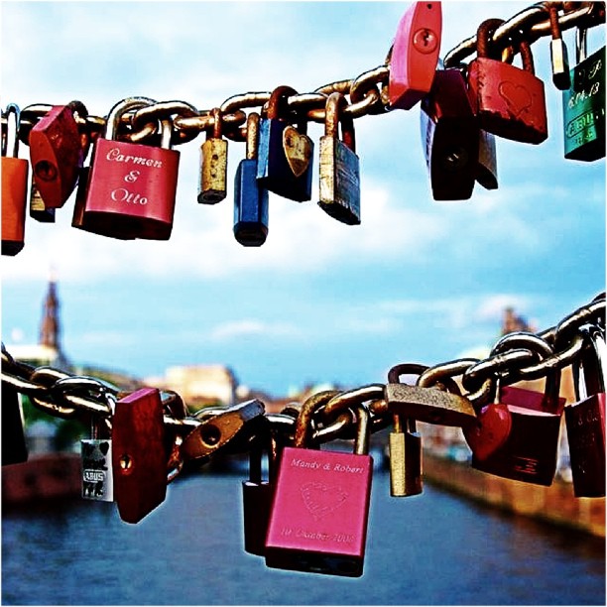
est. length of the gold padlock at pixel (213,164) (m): 0.047
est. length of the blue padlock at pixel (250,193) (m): 0.065
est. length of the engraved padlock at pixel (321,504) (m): 0.081
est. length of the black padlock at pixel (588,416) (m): 0.076
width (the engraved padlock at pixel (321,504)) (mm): 43
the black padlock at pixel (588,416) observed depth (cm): 67.2
